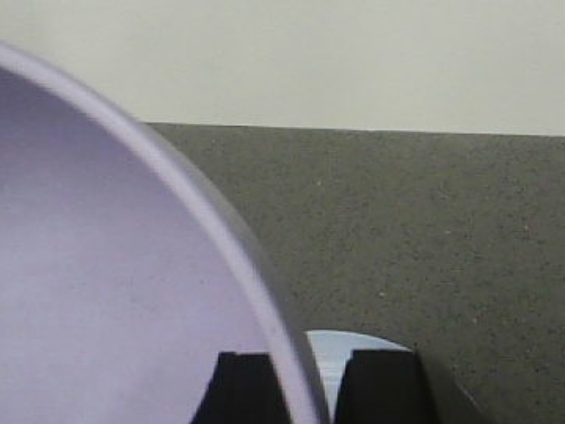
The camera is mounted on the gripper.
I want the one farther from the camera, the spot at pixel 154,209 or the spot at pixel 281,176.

It's the spot at pixel 281,176.

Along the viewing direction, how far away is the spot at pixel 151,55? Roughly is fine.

754 mm.

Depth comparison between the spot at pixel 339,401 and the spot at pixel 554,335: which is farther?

The spot at pixel 554,335 sits farther back.

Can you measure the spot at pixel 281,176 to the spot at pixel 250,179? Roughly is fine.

My estimate is 29 mm.

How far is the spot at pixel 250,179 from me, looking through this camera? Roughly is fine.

Somewhere near 698 mm.

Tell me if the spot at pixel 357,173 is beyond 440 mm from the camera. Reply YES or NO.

YES

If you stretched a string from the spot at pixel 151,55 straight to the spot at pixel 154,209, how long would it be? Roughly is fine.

Best guess: 639 mm.

